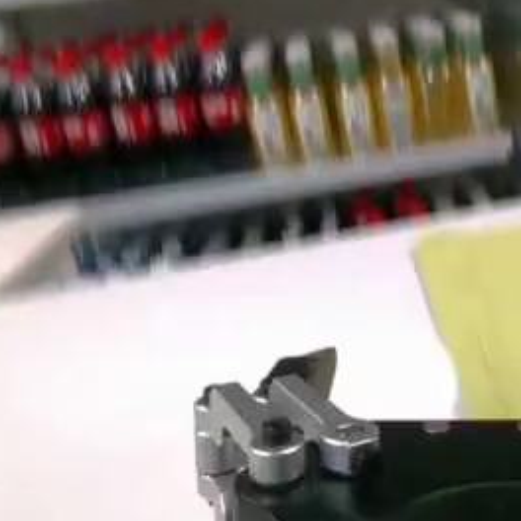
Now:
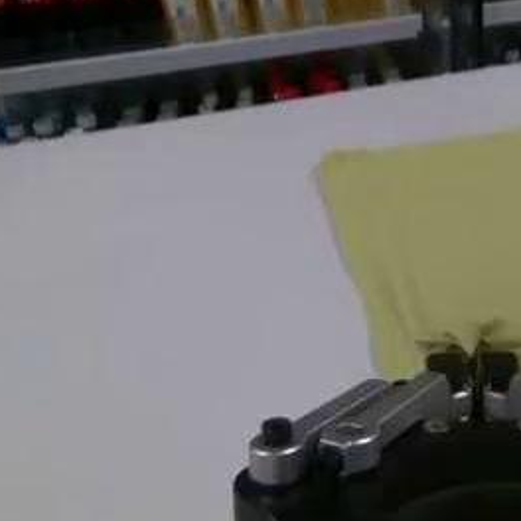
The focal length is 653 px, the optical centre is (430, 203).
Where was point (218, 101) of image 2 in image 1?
[302, 227]
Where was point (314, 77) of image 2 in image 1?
[400, 201]
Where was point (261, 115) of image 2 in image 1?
[347, 238]
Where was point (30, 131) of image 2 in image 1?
[118, 260]
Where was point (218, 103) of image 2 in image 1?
[302, 228]
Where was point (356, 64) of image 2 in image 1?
[442, 187]
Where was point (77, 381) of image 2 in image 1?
out of view
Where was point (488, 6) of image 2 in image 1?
out of view
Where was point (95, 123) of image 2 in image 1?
[182, 251]
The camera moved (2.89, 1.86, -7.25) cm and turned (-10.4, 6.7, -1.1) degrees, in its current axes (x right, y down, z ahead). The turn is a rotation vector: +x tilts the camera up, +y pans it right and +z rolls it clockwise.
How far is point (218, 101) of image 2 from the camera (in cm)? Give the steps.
Match in image 1: (302, 227)
Lens distortion: small
Without the rotation = (302, 227) rotated by (10.4, -6.7, 1.1) degrees = (219, 103)
Shift in y = 103 − 101 = 2 px, too small to triangulate
Depth ≈ 126.5 cm
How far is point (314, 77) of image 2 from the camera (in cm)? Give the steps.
Match in image 1: (400, 201)
Lens distortion: small
Without the rotation = (400, 201) rotated by (10.4, -6.7, 1.1) degrees = (323, 79)
Shift in x = 323 − 314 = 9 px, too small to triangulate
Depth ≈ 123.9 cm
